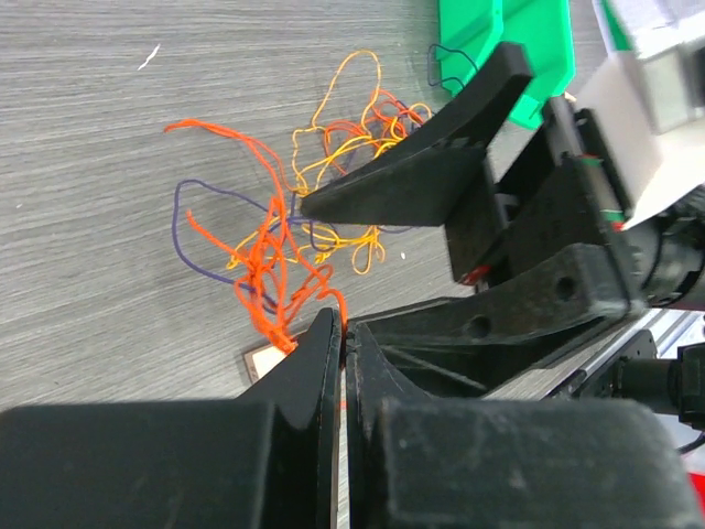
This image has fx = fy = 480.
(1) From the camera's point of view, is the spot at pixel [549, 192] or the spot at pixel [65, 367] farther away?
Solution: My answer is the spot at pixel [65, 367].
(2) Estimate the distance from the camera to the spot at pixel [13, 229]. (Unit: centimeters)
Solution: About 25.6 centimeters.
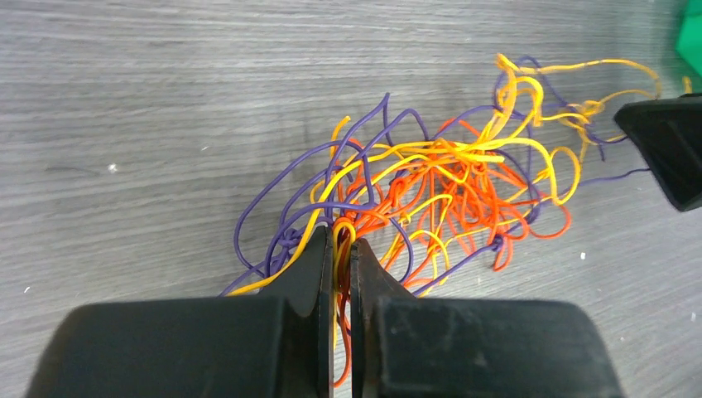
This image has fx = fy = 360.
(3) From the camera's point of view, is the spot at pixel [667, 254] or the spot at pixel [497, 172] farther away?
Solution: My answer is the spot at pixel [667, 254].
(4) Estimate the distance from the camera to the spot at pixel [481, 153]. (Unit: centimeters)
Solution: About 18.5 centimeters.
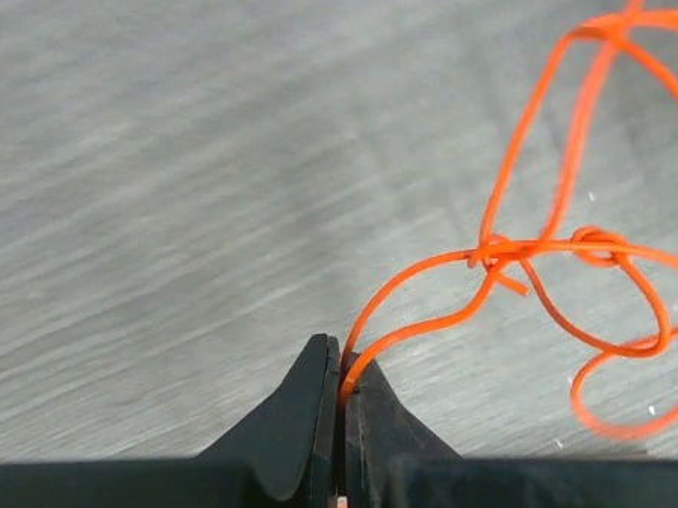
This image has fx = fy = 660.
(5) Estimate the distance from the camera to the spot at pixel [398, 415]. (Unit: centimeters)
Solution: About 9.8 centimeters.
